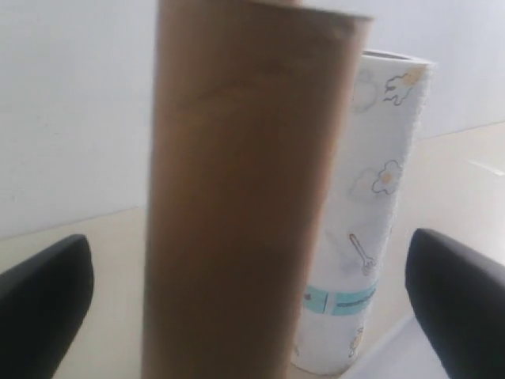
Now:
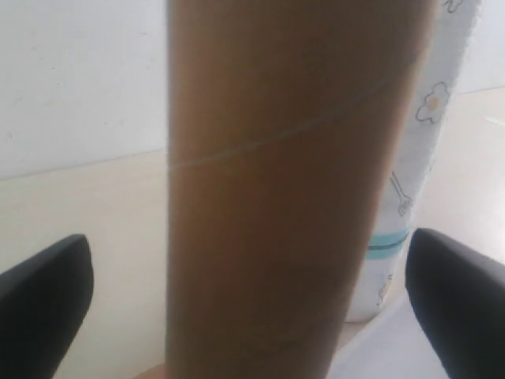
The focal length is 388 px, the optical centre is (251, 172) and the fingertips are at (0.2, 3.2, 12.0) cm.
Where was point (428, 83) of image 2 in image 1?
[380, 162]
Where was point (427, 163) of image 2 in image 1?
[387, 227]
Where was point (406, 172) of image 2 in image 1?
[366, 235]
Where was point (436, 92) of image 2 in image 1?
[388, 168]
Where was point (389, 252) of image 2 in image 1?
[356, 308]
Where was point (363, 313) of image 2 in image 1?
[336, 365]
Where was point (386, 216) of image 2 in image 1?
[351, 276]
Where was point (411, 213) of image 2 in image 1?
[376, 271]
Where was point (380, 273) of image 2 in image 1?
[349, 327]
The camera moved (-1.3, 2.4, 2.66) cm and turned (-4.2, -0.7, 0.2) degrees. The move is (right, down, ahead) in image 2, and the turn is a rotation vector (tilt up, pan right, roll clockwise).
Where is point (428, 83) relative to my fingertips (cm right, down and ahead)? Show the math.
Same point in image 1: (380, 162)
Lens distortion: small
Corrected for the turn = (380, 162) rotated by (4.2, 0.7, -0.2) degrees = (386, 133)
Shift in y = 133 - 83 = 50 px
Pixels from centre = 133 - 172 = -39 px
Depth = (focal length * move down - pixels from centre * move ahead) / shift = (388 * 2.4 - (-39) * 2.66) / 50 = (931.2 - (-103.74)) / 50 = 1034.94 / 50 = 20.7 cm
Right of the camera = (x - centre x) * depth / focal length = (428 - 251) * 20.7 / 388 = 9.4 cm
Down from the camera = (y - centre y) * depth / focal length = (83 - 172) * 20.7 / 388 = -4.7 cm
Offset = (right, down, depth) - fingertips = (9.4, -4.7, 20.7) - (0.2, 3.2, 12.0) = (9.2, -7.9, 8.7) cm
Between the fingers? no
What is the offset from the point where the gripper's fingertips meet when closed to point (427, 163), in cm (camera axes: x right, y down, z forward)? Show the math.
Same point in image 1: (387, 227)
Lens distortion: small
Corrected for the turn = (387, 227) rotated by (4.2, 0.7, -0.2) degrees = (391, 198)
Shift in x = 391 - 427 = -36 px
Pixels from centre = 391 - 251 = 140 px
Depth = (focal length * move right - pixels from centre * move ahead) / shift = (388 * (-1.3) - 140 * 2.66) / (-36) = (-504.4 - 372.4) / (-36) = -876.8 / (-36) = 24.4 cm
Right of the camera = (x - centre x) * depth / focal length = (427 - 251) * 24.4 / 388 = 11.1 cm
Down from the camera = (y - centre y) * depth / focal length = (163 - 172) * 24.4 / 388 = -0.6 cm
Offset = (right, down, depth) - fingertips = (11.1, -0.6, 24.4) - (0.2, 3.2, 12.0) = (10.9, -3.8, 12.4) cm
Between the fingers? no
